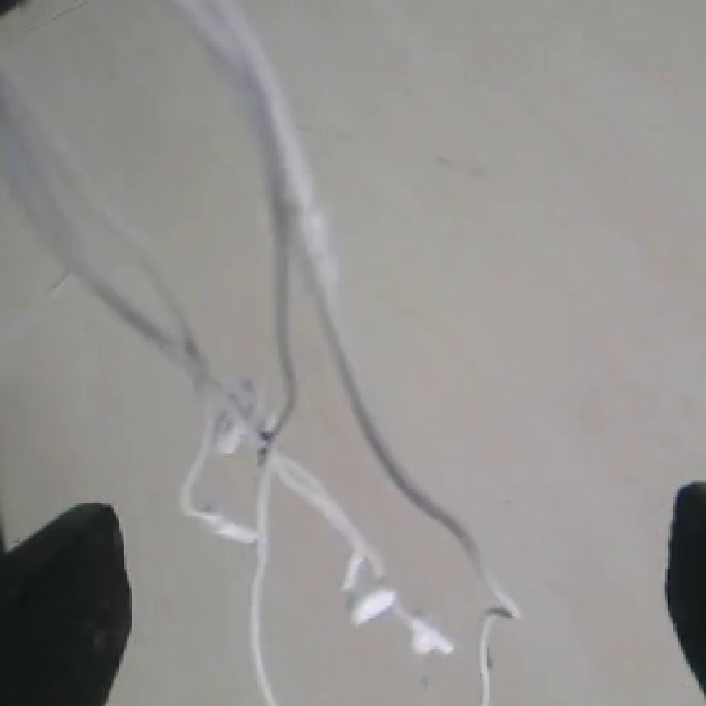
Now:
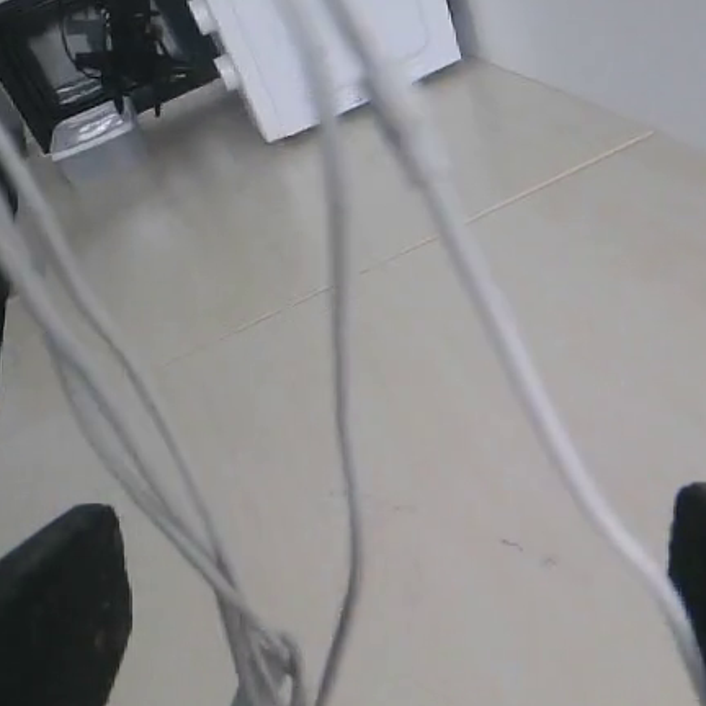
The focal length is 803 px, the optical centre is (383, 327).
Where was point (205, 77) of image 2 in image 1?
out of view
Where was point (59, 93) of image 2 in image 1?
out of view
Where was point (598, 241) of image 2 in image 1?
out of view
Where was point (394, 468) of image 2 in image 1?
[337, 103]
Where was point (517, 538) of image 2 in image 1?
[450, 160]
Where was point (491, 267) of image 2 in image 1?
out of view
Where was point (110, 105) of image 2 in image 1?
out of view
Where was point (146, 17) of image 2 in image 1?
out of view
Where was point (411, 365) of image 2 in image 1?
[345, 4]
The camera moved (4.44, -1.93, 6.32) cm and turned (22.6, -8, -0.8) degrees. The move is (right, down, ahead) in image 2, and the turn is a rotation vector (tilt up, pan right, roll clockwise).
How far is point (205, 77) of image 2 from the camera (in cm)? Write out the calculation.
In image 1: out of view, so can't triangulate
Depth by eye ≈ 137.5 cm
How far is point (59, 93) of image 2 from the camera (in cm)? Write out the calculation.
In image 1: out of view, so can't triangulate
Depth by eye ≈ 134.3 cm
